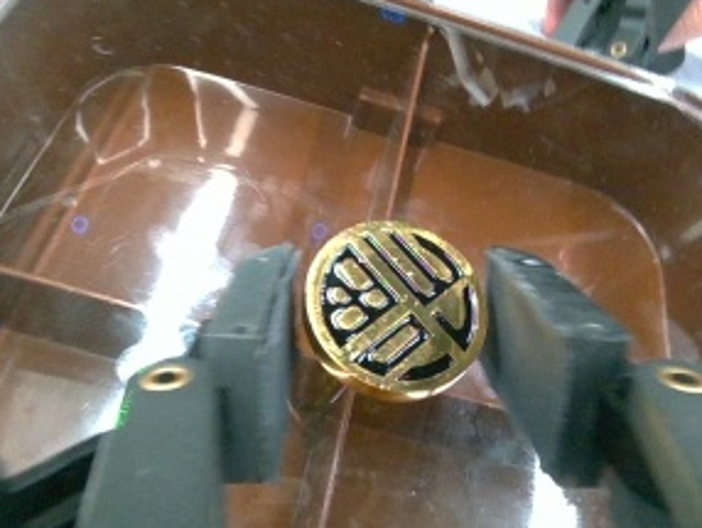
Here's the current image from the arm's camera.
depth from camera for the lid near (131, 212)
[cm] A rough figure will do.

19cm

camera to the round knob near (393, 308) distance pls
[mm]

93mm

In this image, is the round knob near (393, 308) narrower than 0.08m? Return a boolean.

true

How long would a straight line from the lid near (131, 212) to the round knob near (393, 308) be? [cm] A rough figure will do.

13cm

